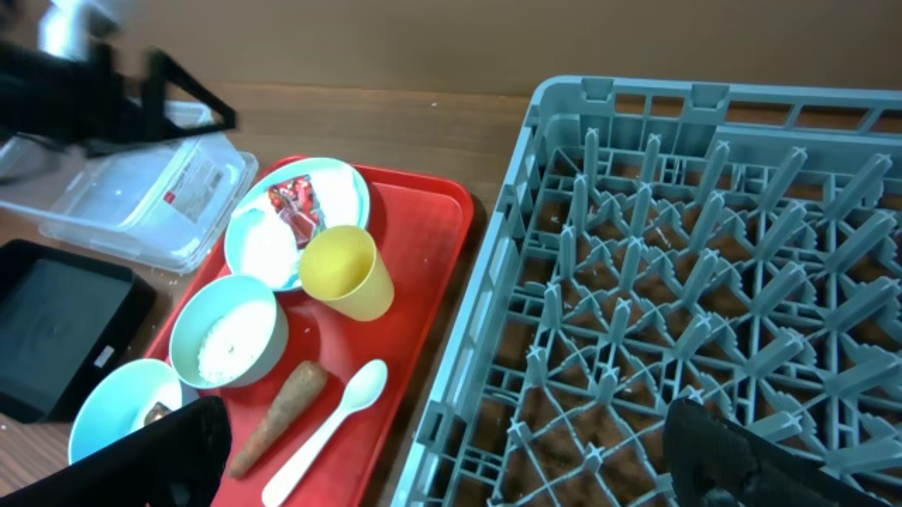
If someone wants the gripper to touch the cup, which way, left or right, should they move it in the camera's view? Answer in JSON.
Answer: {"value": "left"}
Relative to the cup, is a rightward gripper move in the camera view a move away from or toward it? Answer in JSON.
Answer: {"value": "away from"}
